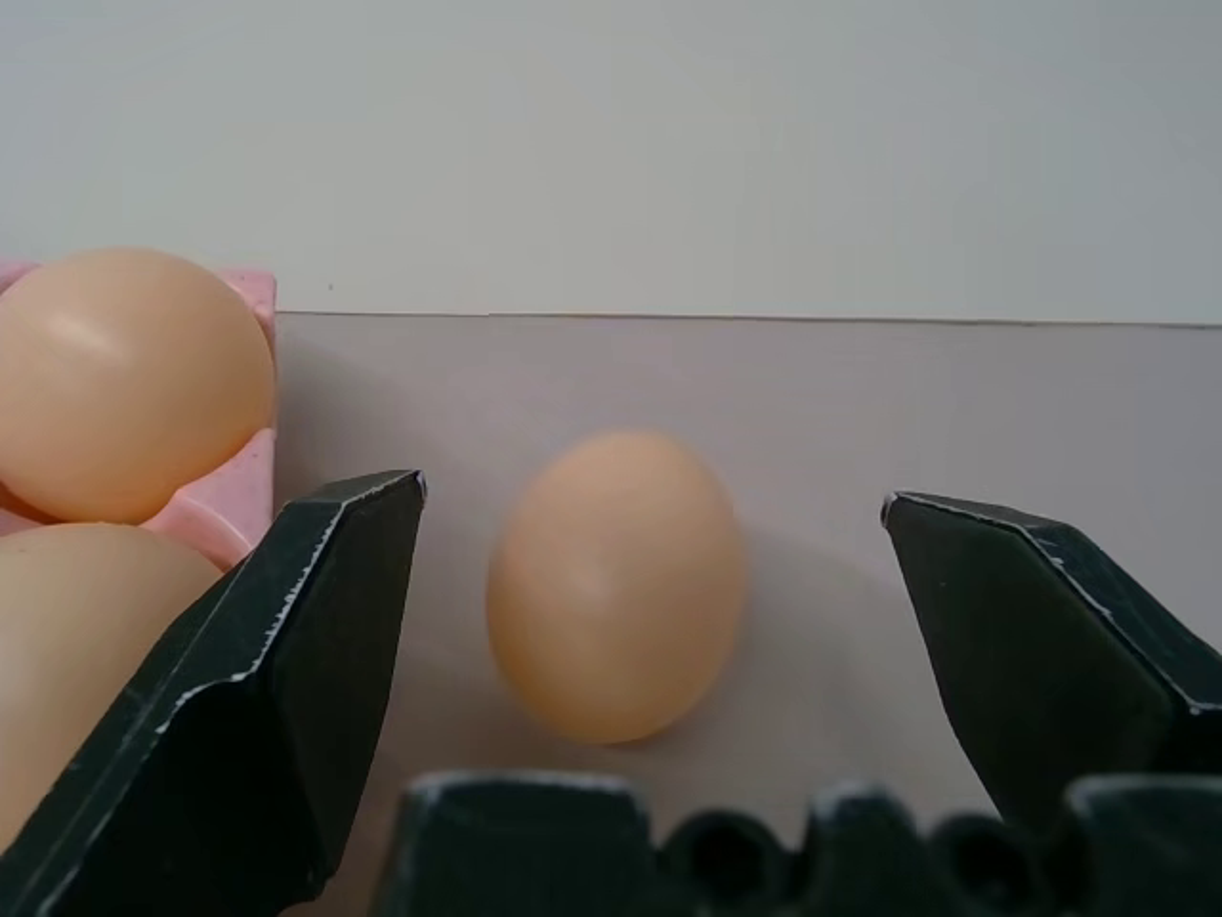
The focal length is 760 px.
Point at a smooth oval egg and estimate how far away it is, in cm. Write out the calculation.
Position in the image: (615, 581)
Edges: (538, 473), (697, 704)
Apparent size = √((697 − 538)² + (704 − 473)²) = 280 px
Physical size ≈ 3.9 cm
Distance from the camera = focal length × physical size ÷ apparent size = 760 × 3.9 ÷ 280 = 10.6 cm
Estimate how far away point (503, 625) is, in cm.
10.6
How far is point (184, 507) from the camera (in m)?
0.106
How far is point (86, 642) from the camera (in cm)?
7.9
